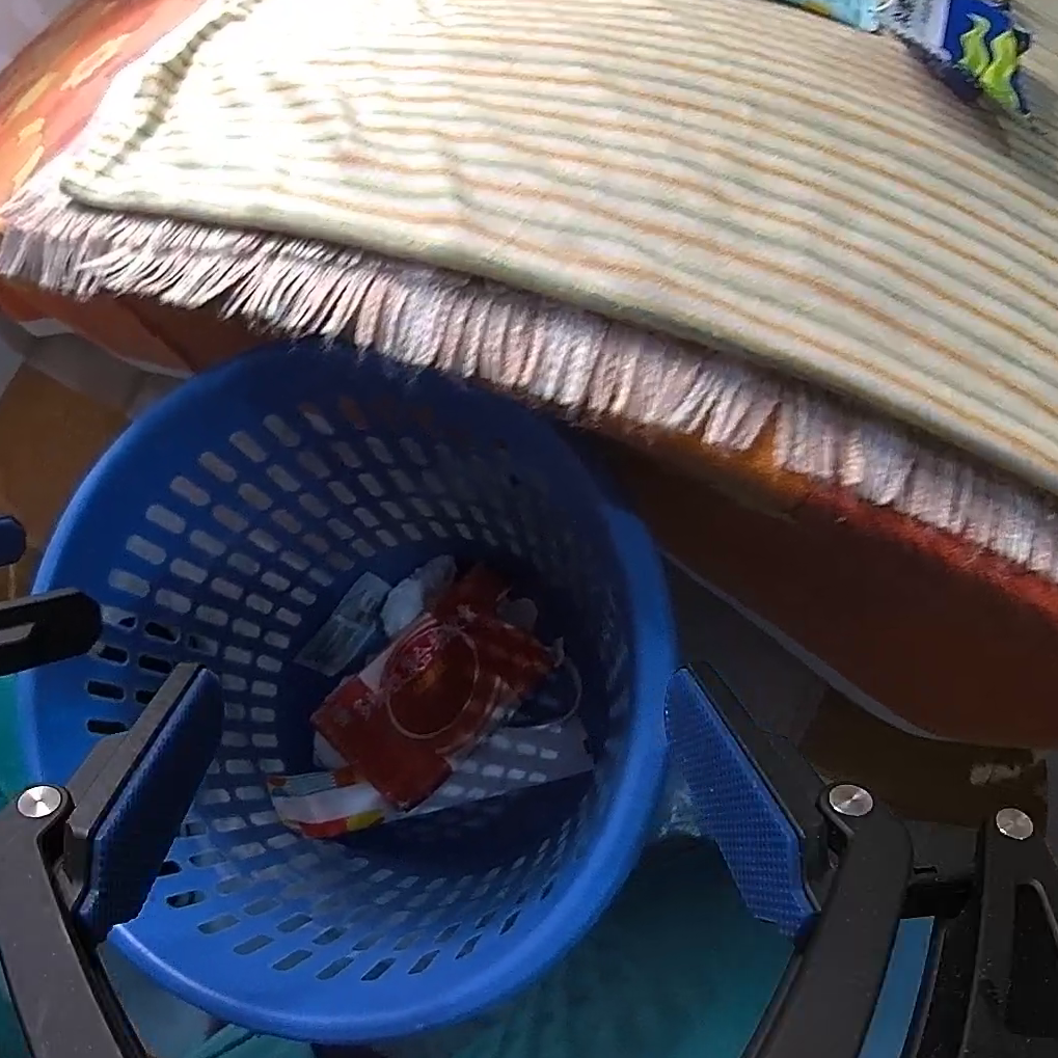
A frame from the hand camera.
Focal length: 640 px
1. State which way the basket at (297,468) must move sideways for it to be horizontally centred in the photo.
Right.
2. Estimate the width of the red wrapper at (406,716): is it above 35mm? Return a boolean.
True
3. Assuming the red wrapper stays put, should the basket at (297,468) be carried down or up in the picture to reach it?
Down.
